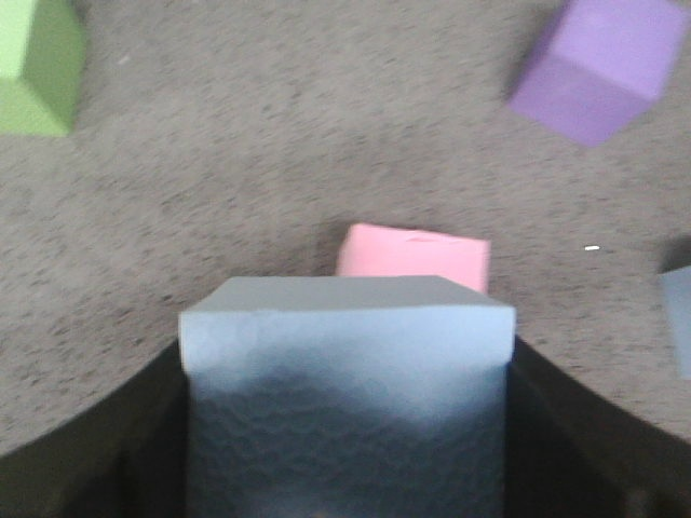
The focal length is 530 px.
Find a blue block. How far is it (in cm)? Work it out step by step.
Position in the image: (349, 394)
Edge pixels: (191, 397), (504, 397)
Size in the image = 504 - 191 = 313 px
Actual size: about 5.5 cm
Distance = focal length * actual size / size in the image = 530 * 5.5 / 313 = 9.3 cm
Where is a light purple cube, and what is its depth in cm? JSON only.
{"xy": [600, 62], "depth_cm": 27.1}
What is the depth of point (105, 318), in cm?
27.4
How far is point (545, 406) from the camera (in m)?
0.081
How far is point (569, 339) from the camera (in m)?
0.296
